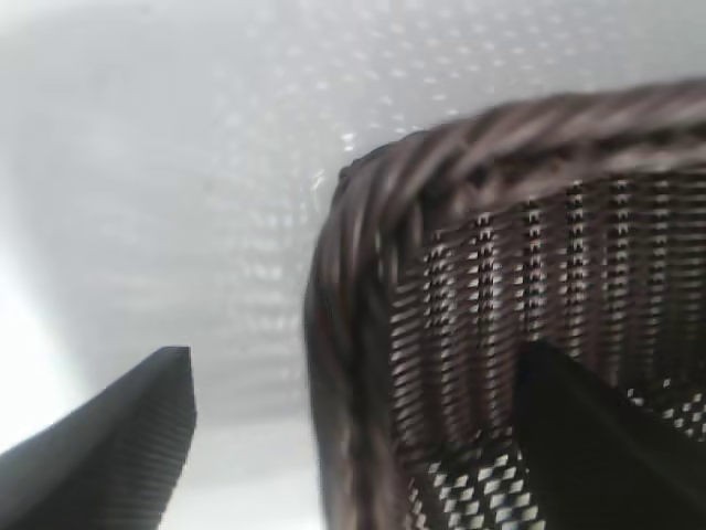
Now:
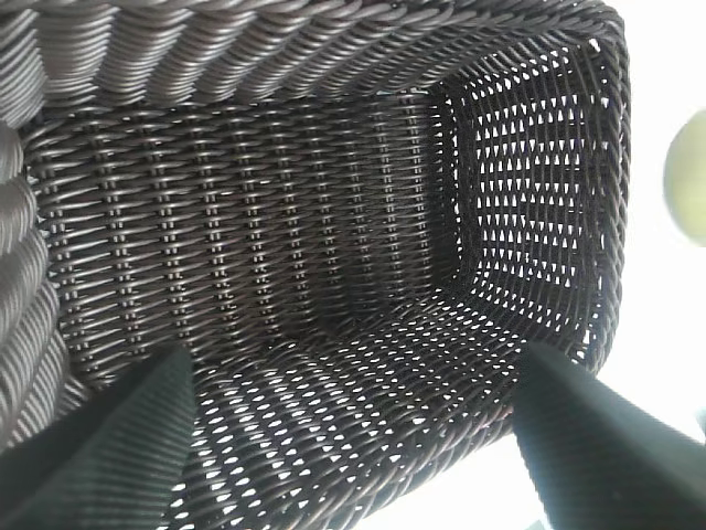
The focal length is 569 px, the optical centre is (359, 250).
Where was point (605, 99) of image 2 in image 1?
out of view
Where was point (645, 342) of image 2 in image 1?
out of view
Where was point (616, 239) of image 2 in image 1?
out of view
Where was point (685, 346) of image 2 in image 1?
out of view
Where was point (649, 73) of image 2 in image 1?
out of view
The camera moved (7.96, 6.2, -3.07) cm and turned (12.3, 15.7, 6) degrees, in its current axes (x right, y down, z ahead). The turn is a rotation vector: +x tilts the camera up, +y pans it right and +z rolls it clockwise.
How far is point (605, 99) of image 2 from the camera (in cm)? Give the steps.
In image 1: out of view, so can't triangulate
Depth by eye ≈ 26.9 cm
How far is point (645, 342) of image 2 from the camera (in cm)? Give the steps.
In image 1: out of view, so can't triangulate
Depth by eye ≈ 51.0 cm
